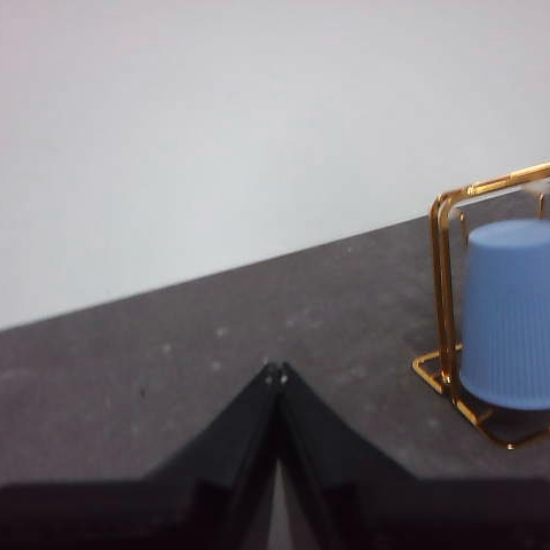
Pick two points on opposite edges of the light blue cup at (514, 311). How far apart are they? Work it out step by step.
Real span: about 12.4 cm
Edge pixels: (499, 221), (530, 409)
Span in the image = sqrt((530 - 499)^2 + (409 - 221)^2) = 191 px
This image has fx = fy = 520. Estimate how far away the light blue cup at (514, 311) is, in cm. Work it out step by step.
Distance from the camera = focal length * real span / span in the image = 520 * 12.4 / 191 = 33.8 cm
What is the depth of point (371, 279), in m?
0.660
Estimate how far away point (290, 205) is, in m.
0.783
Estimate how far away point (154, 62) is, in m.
0.672
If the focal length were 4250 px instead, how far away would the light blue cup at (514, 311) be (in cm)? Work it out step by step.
Distance from the camera = focal length * real span / span in the image = 4250 * 12.4 / 191 = 275.9 cm
